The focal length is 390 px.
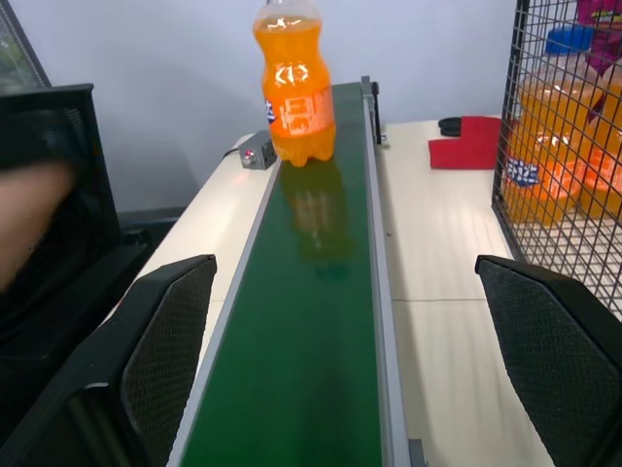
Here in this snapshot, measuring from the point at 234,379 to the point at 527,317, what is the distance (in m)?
0.143

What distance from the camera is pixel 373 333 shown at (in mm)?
201

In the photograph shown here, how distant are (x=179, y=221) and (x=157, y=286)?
488 mm

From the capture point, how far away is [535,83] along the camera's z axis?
0.963 ft

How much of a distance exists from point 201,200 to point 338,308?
1.316 ft

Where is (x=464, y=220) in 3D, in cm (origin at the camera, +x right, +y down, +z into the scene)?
(15.7, -1.5, 39.3)

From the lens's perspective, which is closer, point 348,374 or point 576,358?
point 576,358

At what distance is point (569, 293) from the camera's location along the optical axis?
0.236 feet

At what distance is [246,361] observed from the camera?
19.4cm

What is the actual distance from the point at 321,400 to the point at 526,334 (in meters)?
0.114

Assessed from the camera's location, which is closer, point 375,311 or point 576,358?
point 576,358

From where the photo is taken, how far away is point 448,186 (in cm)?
44.3

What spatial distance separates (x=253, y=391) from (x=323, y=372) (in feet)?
0.112

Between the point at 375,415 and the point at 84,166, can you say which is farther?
the point at 84,166

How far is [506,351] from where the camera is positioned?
89 mm

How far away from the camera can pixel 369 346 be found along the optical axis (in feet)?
0.637

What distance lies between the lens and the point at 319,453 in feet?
0.501

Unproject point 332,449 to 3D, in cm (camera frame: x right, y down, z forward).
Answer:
(0.9, 8.7, 15.4)

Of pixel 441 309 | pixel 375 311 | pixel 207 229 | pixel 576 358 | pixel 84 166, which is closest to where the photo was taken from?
pixel 576 358

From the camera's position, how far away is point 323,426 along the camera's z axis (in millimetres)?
163

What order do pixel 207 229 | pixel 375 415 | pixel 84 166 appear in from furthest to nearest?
pixel 84 166 → pixel 207 229 → pixel 375 415

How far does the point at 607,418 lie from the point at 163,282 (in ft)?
0.264

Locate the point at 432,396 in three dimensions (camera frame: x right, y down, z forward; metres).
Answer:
(0.079, 0.105, 0.247)
